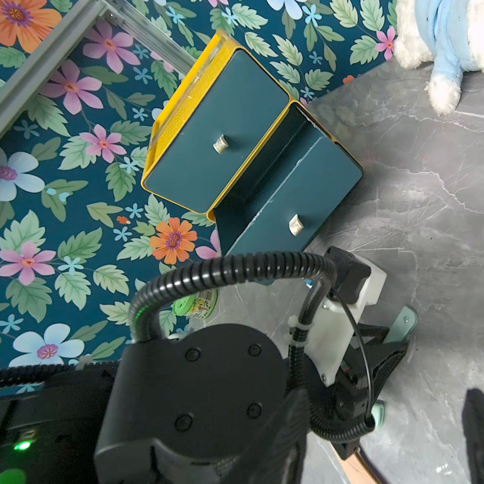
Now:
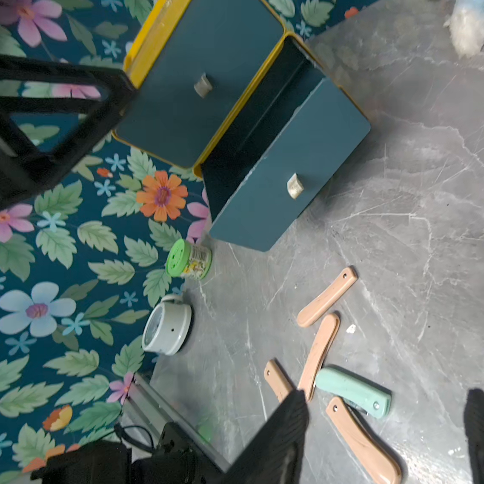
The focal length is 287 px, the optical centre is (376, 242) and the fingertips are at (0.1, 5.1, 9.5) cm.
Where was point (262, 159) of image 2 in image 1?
[268, 202]
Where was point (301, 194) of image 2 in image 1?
[301, 232]
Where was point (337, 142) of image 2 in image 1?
[333, 187]
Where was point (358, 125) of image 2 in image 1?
[351, 172]
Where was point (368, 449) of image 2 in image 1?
[361, 474]
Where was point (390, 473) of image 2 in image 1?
out of view
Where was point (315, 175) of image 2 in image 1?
[314, 215]
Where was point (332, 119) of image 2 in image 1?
[329, 168]
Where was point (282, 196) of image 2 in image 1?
[285, 233]
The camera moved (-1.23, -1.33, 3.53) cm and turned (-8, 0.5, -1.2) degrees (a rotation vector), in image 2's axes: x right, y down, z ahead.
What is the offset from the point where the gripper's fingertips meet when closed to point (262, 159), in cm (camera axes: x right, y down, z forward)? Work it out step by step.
In image 1: (268, 202)
Lens distortion: small
Corrected for the turn = (268, 202) rotated by (8, -0.5, 1.2) degrees = (263, 157)
Disparity in y = 157 − 159 = -2 px, too small to triangulate
Estimated depth ≈ 26.1 cm
Right of the camera ≈ -10.4 cm
Down from the camera ≈ -7.1 cm
Offset = (right, down, depth) − fingertips = (-10.4, -7.1, 26.1) − (0.1, 5.1, 9.5) = (-10.5, -12.2, 16.6) cm
If I closed now, would that point be between the fingertips? no
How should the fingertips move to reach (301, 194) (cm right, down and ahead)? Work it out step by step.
In image 1: (301, 232)
Lens distortion: small
Corrected for the turn = (301, 232) rotated by (8, -0.5, 1.2) degrees = (298, 190)
Disparity in y = 190 − 194 = -4 px, too small to triangulate
Estimated depth ≈ 30.4 cm
Right of the camera ≈ -7.9 cm
Down from the camera ≈ -4.7 cm
Offset = (right, down, depth) − fingertips = (-7.9, -4.7, 30.4) − (0.1, 5.1, 9.5) = (-8.0, -9.8, 20.9) cm
If I closed now, would that point be between the fingertips? no
